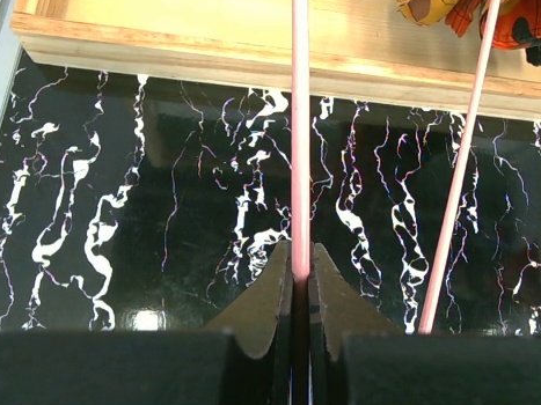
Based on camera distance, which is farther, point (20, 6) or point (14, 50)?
point (14, 50)

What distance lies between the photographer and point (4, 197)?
39.8 centimetres

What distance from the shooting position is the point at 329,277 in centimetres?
10.7

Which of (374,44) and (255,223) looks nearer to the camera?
(255,223)

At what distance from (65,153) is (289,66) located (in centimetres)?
21.2

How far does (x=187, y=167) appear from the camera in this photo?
419 mm

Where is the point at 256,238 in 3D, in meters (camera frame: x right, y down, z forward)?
(-0.012, 0.032, 0.407)

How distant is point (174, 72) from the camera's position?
43.1cm

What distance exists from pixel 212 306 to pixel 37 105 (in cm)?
39.8

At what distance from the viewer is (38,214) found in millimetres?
396

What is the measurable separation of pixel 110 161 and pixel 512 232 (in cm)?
39.0

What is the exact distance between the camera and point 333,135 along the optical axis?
1.446 ft

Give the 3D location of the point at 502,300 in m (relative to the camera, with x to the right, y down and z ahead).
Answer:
(0.221, 0.094, 0.412)

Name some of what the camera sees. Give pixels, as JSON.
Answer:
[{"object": "hanger", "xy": [300, 85]}]

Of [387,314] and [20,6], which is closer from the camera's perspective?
[387,314]

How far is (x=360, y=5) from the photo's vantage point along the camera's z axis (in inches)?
18.81

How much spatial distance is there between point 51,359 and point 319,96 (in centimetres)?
43.5

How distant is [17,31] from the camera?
38.7 centimetres
